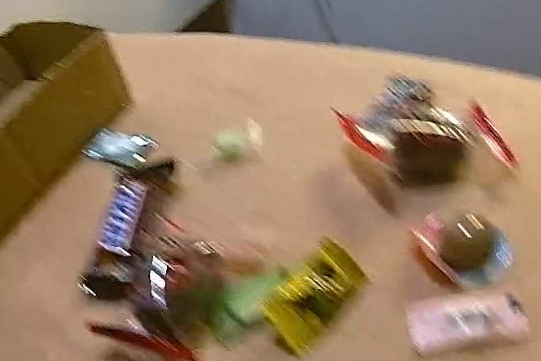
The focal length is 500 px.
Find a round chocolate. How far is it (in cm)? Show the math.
Location: (469, 237)
Edges: (448, 265), (485, 219)
Span in the image = √((485 − 448)² + (265 − 219)²) = 59 px
True span ≈ 2.7 cm
Depth = focal length × true span / span in the image = 500 × 2.7 / 59 = 22.9 cm
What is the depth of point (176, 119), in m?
0.31
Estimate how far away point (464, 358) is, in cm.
19.5
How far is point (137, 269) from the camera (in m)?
0.21
